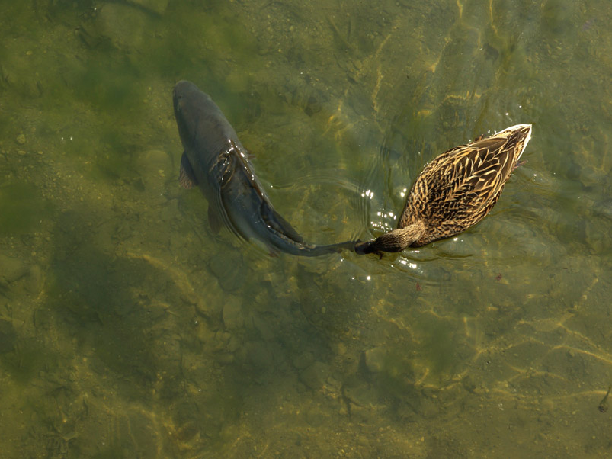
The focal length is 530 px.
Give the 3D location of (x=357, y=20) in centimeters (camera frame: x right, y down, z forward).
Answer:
(73, -297, 746)

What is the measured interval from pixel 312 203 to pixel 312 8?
2.87 meters

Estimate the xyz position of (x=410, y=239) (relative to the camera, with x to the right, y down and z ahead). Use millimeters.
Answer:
(1166, 106, 5842)

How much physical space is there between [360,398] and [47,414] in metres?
3.62

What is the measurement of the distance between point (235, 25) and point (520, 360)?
5790 millimetres

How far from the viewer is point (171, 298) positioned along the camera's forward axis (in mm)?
6465

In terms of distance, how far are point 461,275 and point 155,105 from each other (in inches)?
179

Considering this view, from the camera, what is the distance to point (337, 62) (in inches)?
287

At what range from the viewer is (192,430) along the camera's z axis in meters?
6.11

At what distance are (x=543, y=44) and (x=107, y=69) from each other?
6073mm

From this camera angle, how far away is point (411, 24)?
24.4 feet

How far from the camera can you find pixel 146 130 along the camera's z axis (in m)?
6.94

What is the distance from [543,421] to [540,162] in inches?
129

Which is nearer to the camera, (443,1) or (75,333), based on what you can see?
(75,333)

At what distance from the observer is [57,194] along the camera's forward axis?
6.70 meters

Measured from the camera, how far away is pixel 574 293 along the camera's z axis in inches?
260

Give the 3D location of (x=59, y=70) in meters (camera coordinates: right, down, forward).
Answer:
(-3.29, -2.13, 7.11)

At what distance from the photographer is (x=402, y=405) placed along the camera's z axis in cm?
621

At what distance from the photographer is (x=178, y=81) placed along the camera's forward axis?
7.07 m

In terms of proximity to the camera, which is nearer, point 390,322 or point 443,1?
point 390,322
